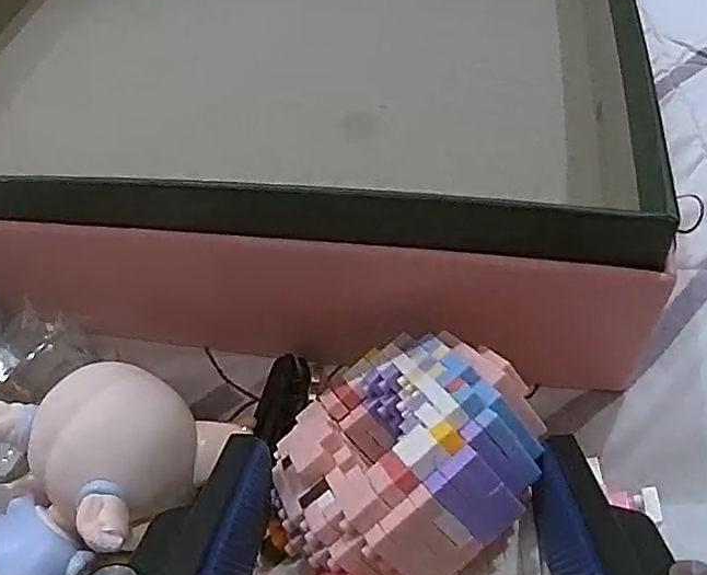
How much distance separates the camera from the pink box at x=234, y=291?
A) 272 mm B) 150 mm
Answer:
B
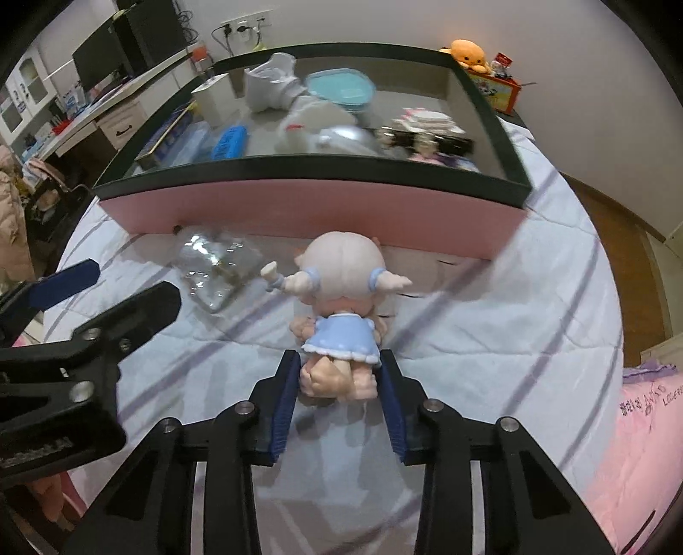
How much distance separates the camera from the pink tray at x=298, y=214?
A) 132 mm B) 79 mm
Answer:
A
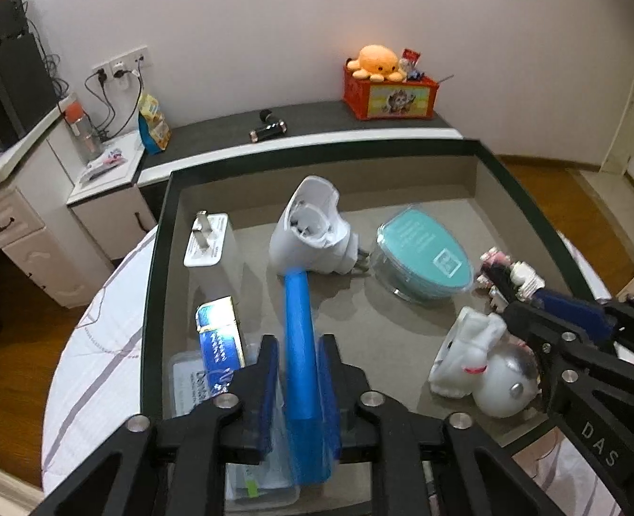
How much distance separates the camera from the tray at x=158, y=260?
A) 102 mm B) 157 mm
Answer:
B
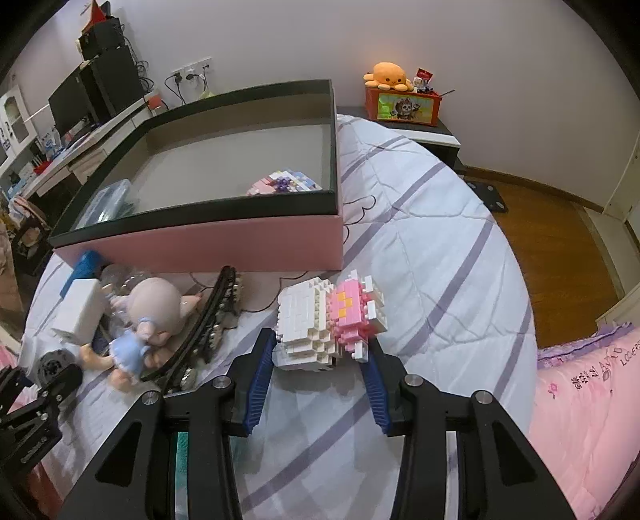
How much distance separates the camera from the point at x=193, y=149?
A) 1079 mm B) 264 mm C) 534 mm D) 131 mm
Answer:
B
